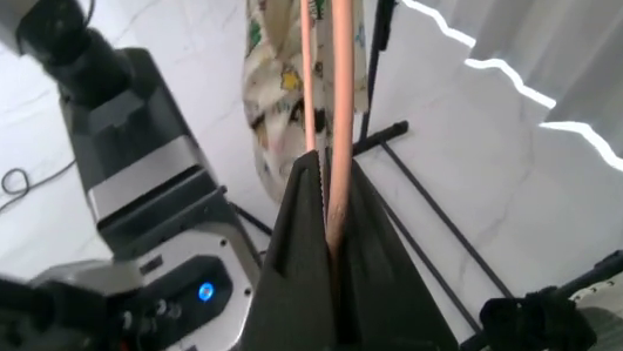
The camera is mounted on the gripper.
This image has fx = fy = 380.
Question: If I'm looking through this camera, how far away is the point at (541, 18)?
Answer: 1.35 m

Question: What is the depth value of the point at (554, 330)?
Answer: 0.59 m

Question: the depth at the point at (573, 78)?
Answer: 1.34 m

